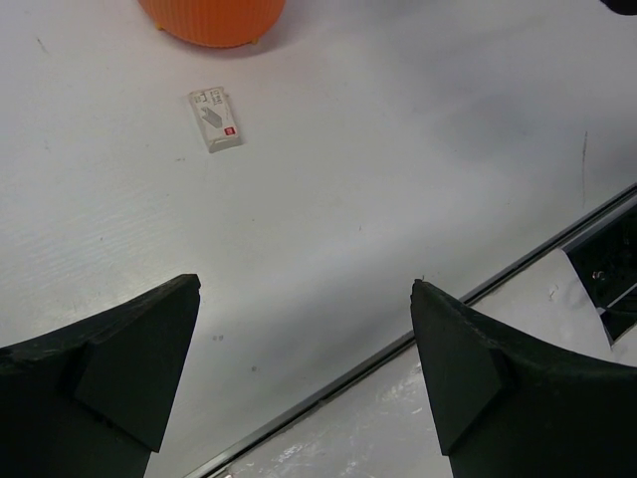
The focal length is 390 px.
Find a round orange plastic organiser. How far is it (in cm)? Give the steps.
Pixel: (222, 24)
Edges: (156, 23), (273, 23)
Span in the image = 273 - 156 = 117 px
Real span ≈ 10.2 cm
Depth = focal length × real span / span in the image = 390 × 10.2 / 117 = 34.0 cm
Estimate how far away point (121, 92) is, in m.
0.34
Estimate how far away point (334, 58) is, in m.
0.41
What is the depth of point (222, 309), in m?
0.34
